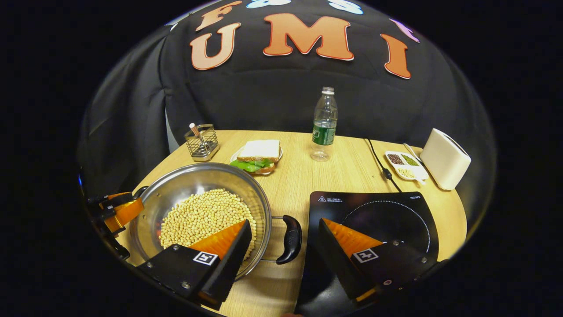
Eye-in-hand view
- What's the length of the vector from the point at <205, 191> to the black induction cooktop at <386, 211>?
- 0.357 metres
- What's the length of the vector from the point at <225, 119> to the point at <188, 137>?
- 0.307 metres
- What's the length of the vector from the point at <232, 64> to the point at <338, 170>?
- 0.618 metres
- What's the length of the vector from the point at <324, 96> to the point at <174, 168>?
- 0.509 metres
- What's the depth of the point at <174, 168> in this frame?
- 0.363 metres
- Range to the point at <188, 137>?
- 0.347 metres
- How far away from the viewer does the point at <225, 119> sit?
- 0.617 metres
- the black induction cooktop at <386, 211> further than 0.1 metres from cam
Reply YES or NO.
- YES
